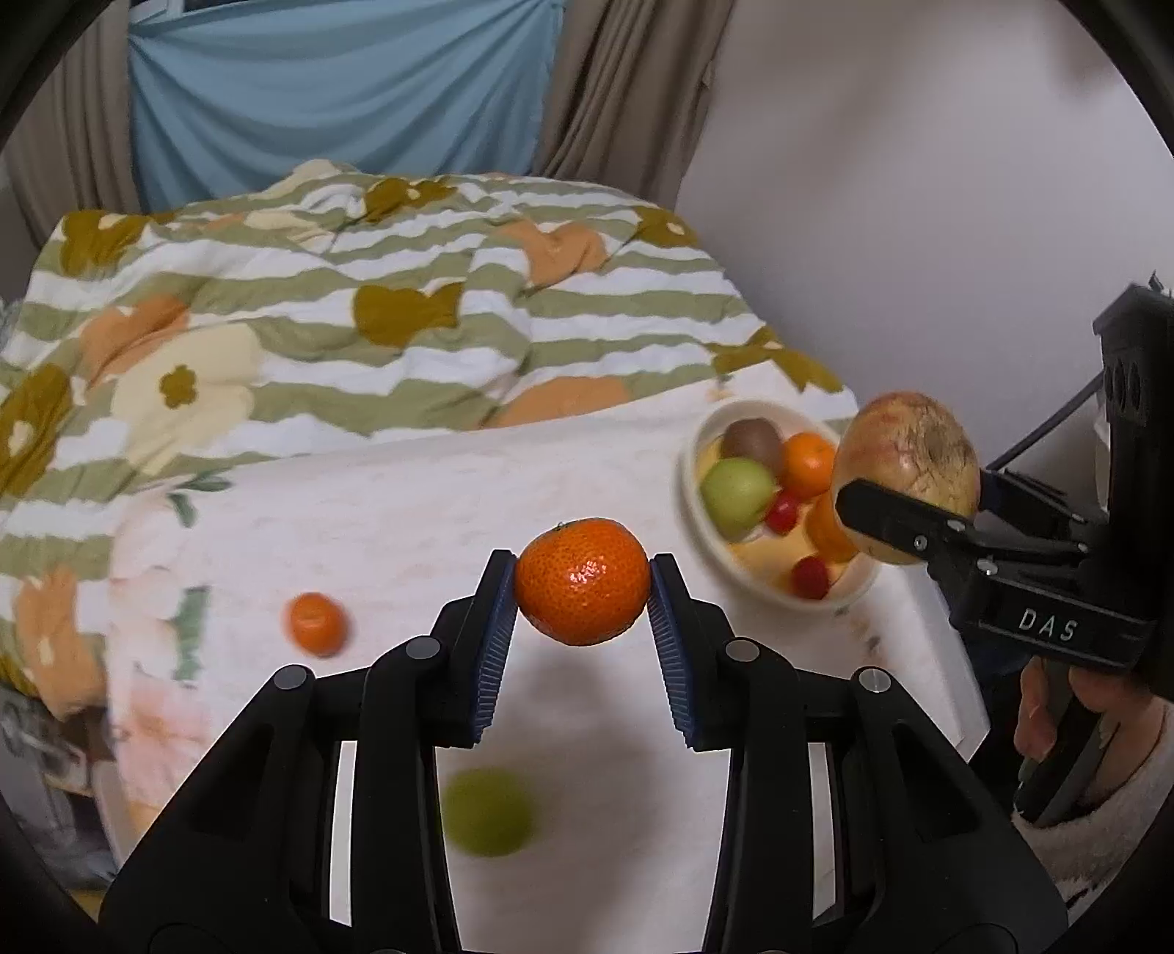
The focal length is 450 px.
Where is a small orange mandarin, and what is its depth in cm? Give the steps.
Location: (582, 580)
Edge pixels: (522, 613), (645, 552)
Size in the image = √((645 − 522)² + (613 − 552)²) = 137 px
Physical size ≈ 3.4 cm
Depth = focal length × physical size ÷ size in the image = 450 × 3.4 ÷ 137 = 11.2 cm
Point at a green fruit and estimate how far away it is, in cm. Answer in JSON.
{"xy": [489, 812], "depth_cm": 15.6}
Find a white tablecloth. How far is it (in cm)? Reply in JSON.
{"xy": [412, 514], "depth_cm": 28.8}
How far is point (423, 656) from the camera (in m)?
0.07
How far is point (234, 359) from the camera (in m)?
0.50
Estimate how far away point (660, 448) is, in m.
0.37
